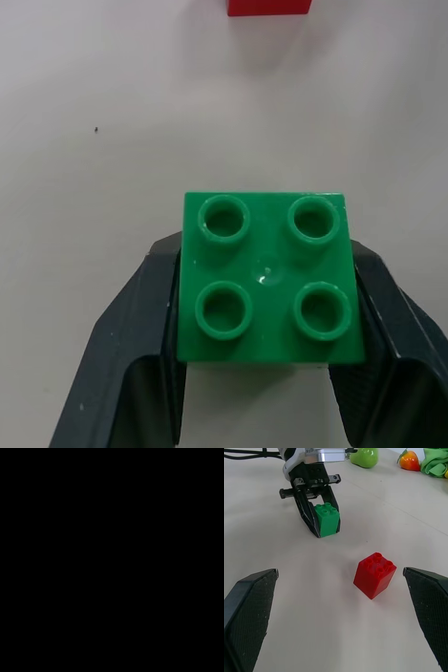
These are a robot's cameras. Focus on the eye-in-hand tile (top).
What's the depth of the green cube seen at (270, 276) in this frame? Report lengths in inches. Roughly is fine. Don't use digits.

Three inches.

